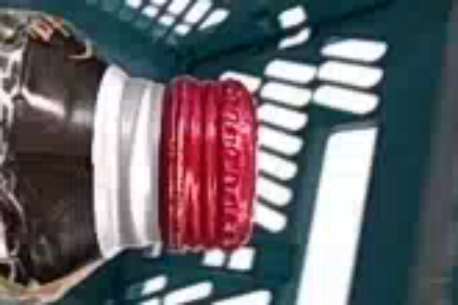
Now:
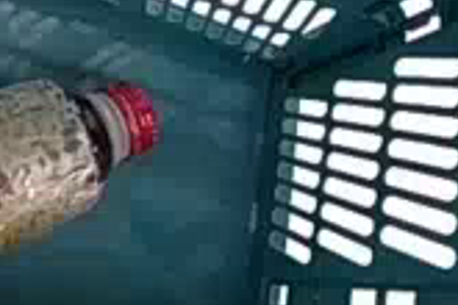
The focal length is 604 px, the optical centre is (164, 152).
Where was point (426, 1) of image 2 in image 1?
[300, 15]
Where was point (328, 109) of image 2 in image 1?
hidden
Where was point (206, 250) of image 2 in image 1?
hidden
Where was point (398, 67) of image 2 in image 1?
[269, 68]
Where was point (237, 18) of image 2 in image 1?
[146, 6]
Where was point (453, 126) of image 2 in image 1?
[301, 120]
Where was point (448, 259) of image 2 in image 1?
[279, 223]
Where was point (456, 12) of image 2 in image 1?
[318, 29]
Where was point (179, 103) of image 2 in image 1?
hidden
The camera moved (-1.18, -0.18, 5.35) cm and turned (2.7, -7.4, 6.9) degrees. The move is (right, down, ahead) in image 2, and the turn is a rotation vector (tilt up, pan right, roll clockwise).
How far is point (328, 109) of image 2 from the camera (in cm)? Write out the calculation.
Same point in image 1: hidden, so can't triangulate
Estimated depth ~ 33.1 cm
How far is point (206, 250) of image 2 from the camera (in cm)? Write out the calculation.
Same point in image 1: hidden, so can't triangulate
Estimated depth ~ 35.2 cm
